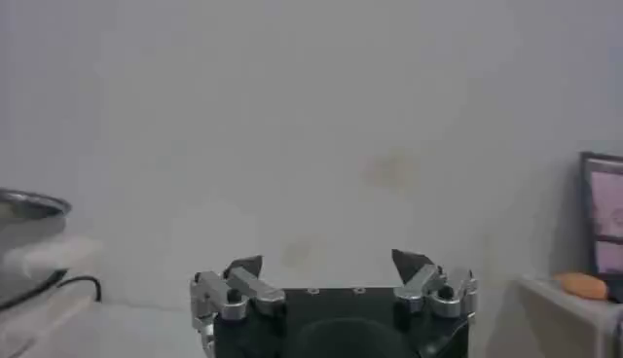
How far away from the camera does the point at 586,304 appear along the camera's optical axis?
47.8 centimetres

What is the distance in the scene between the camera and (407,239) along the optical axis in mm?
597

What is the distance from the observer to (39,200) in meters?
0.416

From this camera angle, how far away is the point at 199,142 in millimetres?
585

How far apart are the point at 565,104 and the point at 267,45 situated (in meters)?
0.565

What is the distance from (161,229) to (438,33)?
0.628 metres

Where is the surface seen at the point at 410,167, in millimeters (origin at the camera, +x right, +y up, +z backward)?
(179, 29, -589)

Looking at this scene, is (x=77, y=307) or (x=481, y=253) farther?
(x=481, y=253)

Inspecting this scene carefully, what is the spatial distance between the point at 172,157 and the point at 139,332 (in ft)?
0.992

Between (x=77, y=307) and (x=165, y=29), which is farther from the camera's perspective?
(x=165, y=29)

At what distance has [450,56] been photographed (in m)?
0.579

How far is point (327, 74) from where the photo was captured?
57.9 centimetres

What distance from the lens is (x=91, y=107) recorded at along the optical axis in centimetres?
58.8

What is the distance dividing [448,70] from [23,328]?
675 millimetres

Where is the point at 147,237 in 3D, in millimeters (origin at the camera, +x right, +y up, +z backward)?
(-313, -102, -594)

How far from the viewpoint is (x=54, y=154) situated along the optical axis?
60.1 cm

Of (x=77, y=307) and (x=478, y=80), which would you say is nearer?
(x=77, y=307)

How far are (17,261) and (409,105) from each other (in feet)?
1.878

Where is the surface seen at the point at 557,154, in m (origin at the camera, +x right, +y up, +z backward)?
(0.460, 0.056, -0.592)

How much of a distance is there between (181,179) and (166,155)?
0.172 ft

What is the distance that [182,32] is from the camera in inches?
22.64
